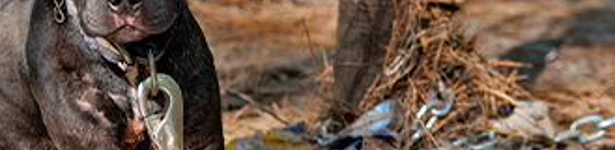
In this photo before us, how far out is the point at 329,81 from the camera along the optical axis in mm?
3413

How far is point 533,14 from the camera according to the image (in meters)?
5.01

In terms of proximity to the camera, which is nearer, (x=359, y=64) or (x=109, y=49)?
(x=109, y=49)

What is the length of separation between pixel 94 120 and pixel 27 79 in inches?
8.5

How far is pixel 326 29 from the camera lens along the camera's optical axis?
4759mm

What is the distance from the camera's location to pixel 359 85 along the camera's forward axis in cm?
331

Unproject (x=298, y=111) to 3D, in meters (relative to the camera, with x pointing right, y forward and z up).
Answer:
(-0.03, 3.72, -0.12)

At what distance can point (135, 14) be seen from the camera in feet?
6.60

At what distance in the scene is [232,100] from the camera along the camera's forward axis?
3.95 meters

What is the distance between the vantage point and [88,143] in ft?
7.56

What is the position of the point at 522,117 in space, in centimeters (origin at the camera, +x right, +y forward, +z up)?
(66, 325, -13)

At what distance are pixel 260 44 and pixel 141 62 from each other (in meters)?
2.35

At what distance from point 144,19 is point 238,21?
9.65 ft

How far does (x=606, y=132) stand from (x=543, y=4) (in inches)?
71.7

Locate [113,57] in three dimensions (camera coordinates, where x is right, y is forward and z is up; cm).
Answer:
(-38, 221, 4)

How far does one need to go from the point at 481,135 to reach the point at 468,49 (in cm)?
27

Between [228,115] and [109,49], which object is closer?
[109,49]

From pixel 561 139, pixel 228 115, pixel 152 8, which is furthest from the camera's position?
pixel 228 115

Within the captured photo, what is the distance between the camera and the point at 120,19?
6.60 feet

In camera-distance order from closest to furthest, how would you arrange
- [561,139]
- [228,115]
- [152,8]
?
[152,8], [561,139], [228,115]

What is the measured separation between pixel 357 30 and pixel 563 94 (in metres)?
1.01

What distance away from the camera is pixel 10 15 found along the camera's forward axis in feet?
8.14

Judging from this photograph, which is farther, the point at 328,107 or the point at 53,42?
the point at 328,107
